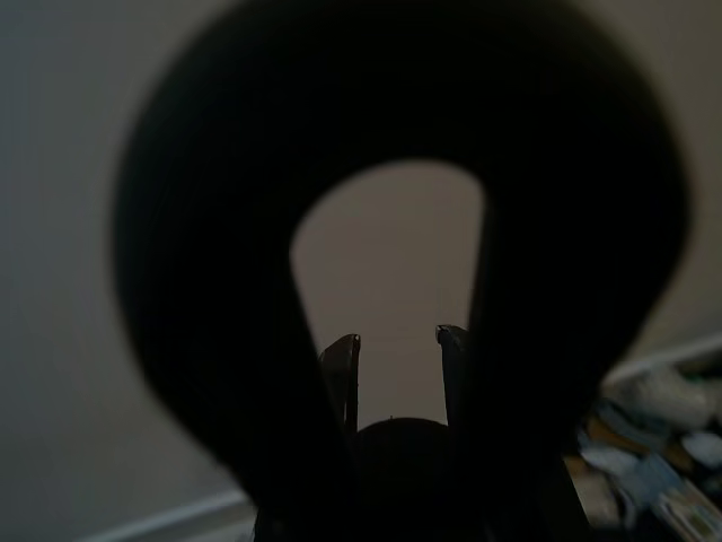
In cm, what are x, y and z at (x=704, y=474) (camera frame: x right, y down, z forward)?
(39.0, 23.5, 51.3)

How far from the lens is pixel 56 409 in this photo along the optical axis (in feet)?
1.308

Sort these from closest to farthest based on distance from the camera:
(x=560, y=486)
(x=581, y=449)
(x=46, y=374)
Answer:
(x=560, y=486) → (x=46, y=374) → (x=581, y=449)

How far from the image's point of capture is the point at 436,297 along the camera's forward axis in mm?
376

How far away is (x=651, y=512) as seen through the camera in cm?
51.2

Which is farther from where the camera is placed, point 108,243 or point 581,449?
point 581,449

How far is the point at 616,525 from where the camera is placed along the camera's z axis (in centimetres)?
51.6

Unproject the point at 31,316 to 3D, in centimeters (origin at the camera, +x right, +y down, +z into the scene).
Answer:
(-22.9, 3.6, 32.0)

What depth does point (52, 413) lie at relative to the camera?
40.3 centimetres

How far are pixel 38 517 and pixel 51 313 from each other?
1.239 feet

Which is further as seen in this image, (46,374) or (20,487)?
(20,487)

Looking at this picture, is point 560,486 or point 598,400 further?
point 598,400

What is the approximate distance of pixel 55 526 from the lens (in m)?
0.565

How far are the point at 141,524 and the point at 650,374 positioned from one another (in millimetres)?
671

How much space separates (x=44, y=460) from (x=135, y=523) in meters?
0.211

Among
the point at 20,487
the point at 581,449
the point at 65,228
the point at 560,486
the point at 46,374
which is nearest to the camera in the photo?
the point at 560,486

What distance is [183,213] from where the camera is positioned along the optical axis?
0.072m

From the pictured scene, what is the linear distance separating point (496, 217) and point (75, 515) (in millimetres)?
672

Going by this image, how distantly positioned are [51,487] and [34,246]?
355 millimetres

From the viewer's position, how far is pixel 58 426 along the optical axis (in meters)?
0.416

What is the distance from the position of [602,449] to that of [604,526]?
0.281ft

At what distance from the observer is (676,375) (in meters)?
0.535

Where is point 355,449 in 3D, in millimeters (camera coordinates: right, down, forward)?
(0, 31, 78)
